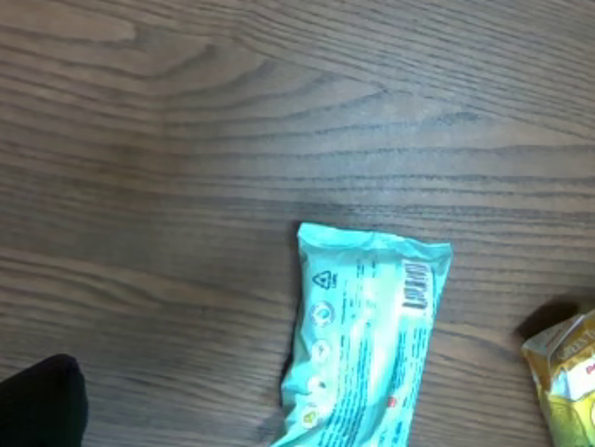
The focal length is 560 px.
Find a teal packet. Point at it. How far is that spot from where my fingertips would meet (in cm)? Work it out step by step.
Where the fingertips would meet: pixel (365, 388), depth: about 9.5 cm
Teal packet: pixel (373, 273), depth: about 28.7 cm
Ahead = object depth - fingertip depth = 28.7 - 9.5 = 19.2 cm
Right of the fingertips: about 0.2 cm
Down from the fingertips: about 0.9 cm
Total distance = sqrt(ahead^2 + right^2 + down^2) = sqrt(19.2^2 + 0.2^2 + 0.9^2) = 19.2 cm
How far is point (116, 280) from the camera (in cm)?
28.5
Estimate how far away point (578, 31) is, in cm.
32.8
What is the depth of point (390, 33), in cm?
30.7
